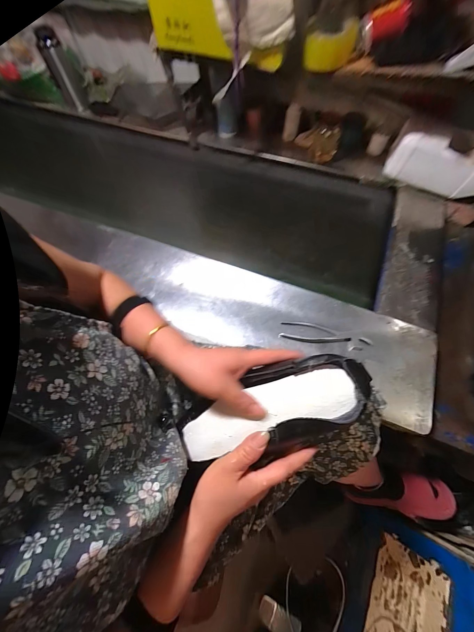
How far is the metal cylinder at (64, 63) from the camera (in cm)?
89.0
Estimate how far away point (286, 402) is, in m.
0.296
